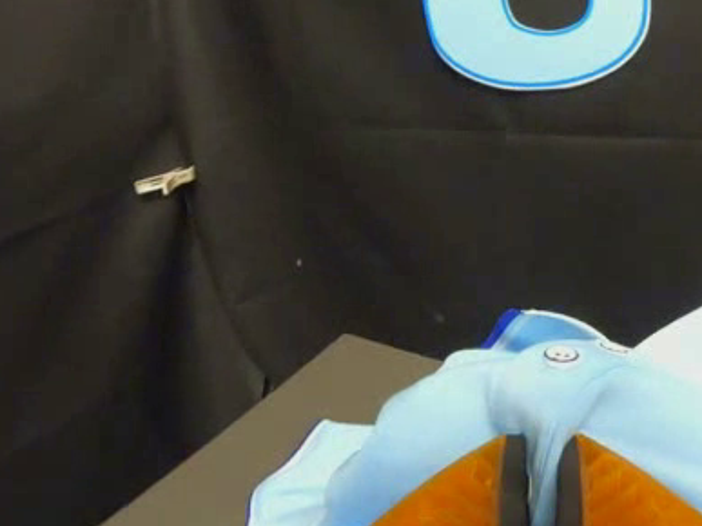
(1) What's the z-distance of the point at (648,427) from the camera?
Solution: roughly 13.4 centimeters
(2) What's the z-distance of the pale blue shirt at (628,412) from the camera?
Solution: roughly 13.9 centimeters
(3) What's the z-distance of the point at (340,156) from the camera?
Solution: roughly 92.7 centimeters
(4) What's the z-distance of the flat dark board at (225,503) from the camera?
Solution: roughly 35.1 centimeters
